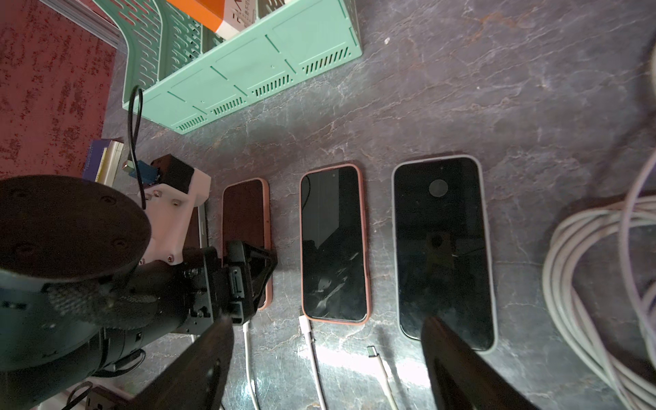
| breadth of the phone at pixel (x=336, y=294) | 2.9 inches |
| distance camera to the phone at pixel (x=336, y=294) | 9.2 inches |
